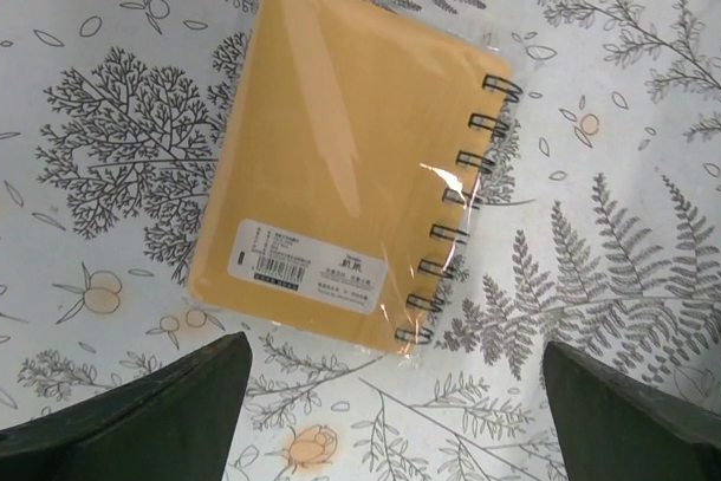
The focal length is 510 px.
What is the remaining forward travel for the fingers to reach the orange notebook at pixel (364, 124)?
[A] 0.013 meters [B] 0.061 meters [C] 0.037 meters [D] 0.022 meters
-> [B] 0.061 meters
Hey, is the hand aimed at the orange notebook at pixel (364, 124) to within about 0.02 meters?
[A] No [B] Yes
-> [A] No
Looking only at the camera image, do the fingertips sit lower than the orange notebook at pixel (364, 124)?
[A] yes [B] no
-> [A] yes
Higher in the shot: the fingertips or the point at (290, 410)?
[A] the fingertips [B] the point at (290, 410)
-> [A] the fingertips
